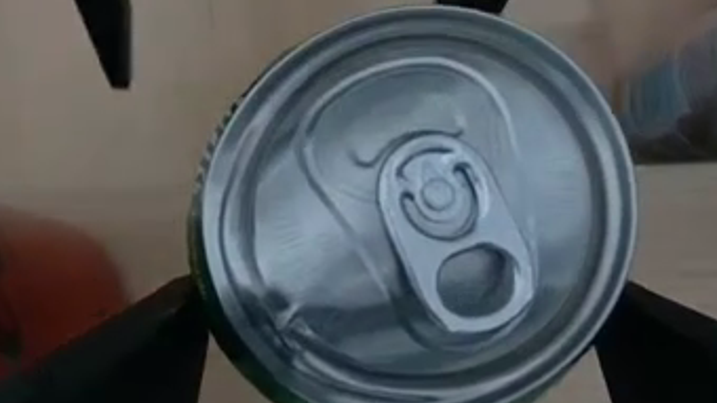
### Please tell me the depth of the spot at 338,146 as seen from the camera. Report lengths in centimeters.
roughly 9.0 centimeters

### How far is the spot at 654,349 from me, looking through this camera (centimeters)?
roughly 9.0 centimeters

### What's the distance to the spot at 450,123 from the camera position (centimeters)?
roughly 9.1 centimeters

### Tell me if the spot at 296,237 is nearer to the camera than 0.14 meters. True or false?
true

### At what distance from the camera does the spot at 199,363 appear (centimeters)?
roughly 10.0 centimeters

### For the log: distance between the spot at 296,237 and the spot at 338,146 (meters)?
roughly 0.013 meters

